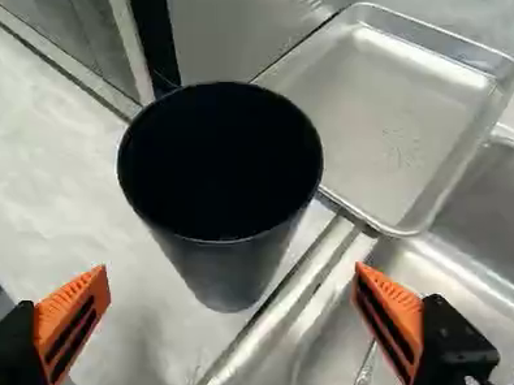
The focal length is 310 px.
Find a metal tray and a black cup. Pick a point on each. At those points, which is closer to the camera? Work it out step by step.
Metal tray: pixel (402, 96), depth ≈ 38.1 cm
Black cup: pixel (220, 161), depth ≈ 19.2 cm
Comparison: 19.2 < 38.1
Answer: black cup
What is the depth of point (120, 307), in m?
0.264
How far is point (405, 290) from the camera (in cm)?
14.9
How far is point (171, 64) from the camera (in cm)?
24.1
